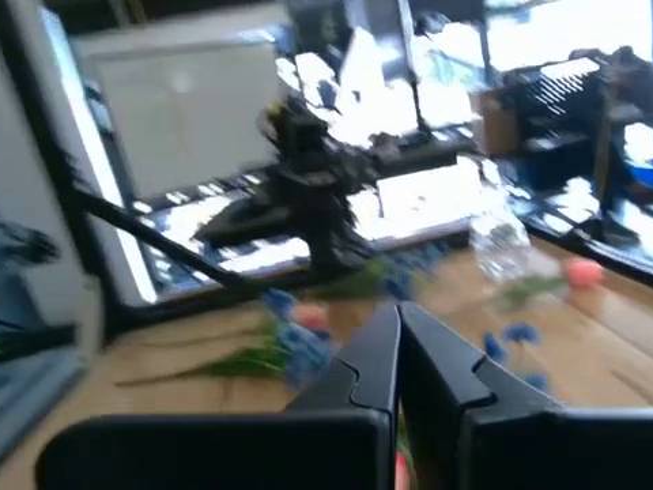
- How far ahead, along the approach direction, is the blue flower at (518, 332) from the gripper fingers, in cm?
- approx. 26.9 cm
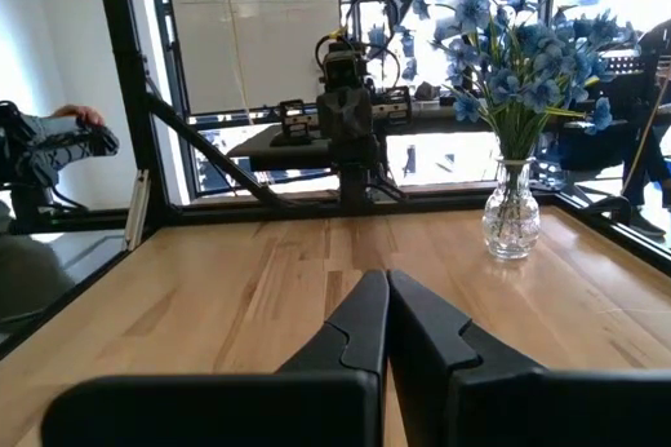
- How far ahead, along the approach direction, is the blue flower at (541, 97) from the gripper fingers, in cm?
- approx. 34.9 cm
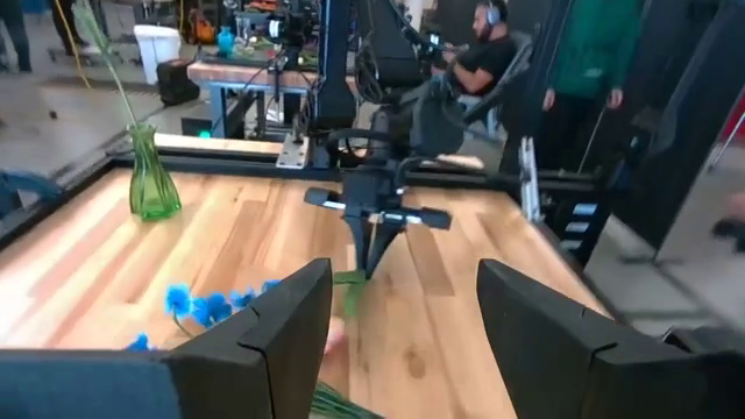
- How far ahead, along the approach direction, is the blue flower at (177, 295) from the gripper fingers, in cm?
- approx. 22.1 cm
